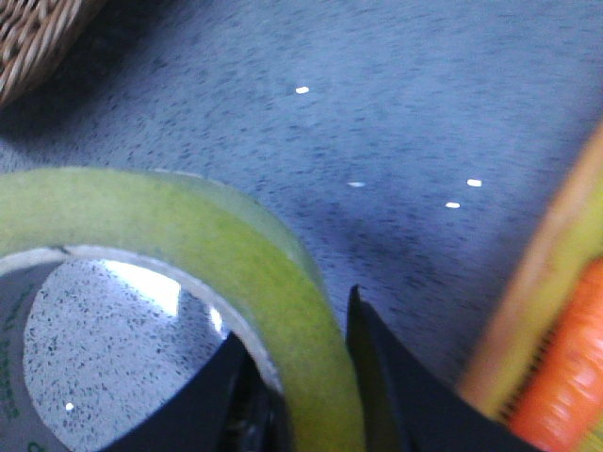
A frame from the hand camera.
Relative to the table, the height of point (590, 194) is 0.059 m.
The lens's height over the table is 0.250 m.
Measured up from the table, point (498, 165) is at 0.000 m.
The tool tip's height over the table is 0.130 m.
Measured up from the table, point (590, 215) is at 0.051 m.
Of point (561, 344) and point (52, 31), point (52, 31) is higher.
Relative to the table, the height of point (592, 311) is 0.034 m.
